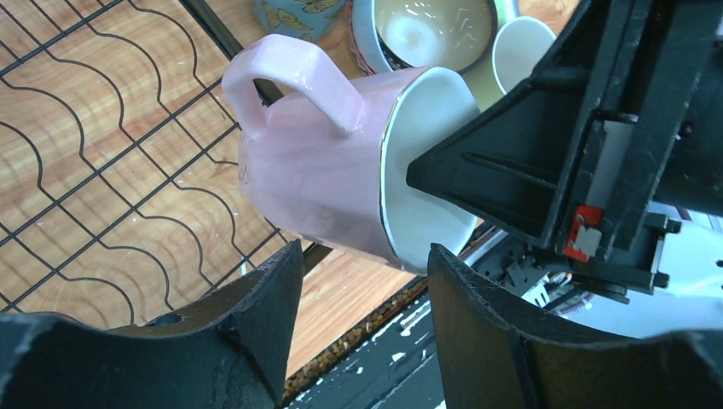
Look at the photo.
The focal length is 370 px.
> If I nudge the gripper to the left, will it move toward the pink mug located at (332, 142)? True or false?
true
> To put the blue butterfly mug located at (299, 19) at the pink mug located at (332, 142), which way in the frame must it move? Answer with up or down.
down
> With the blue butterfly mug located at (299, 19) as the destination, does the pink mug located at (332, 142) travel closer to the camera or farther from the camera?
farther
> gripper needs to avoid the blue butterfly mug located at (299, 19) — move left or right?
right
